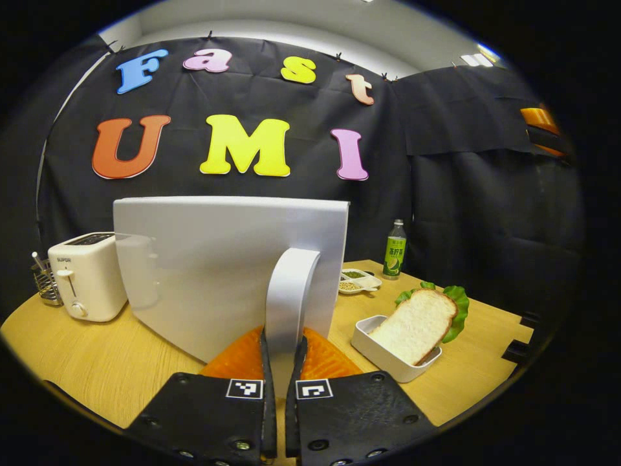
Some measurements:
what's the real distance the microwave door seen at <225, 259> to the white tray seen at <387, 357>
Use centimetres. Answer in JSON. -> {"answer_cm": 24.0}
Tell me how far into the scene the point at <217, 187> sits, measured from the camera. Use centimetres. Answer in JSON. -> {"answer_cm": 64.7}
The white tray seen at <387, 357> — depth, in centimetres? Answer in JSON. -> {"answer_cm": 20.9}
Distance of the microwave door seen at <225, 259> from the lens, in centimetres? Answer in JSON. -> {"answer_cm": 14.2}
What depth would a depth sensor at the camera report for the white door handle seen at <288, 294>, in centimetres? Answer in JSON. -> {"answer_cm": 10.7}
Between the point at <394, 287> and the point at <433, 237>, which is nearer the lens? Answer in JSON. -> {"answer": "point at <394, 287>"}
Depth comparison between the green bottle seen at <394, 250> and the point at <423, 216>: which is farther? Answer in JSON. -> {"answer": "point at <423, 216>"}
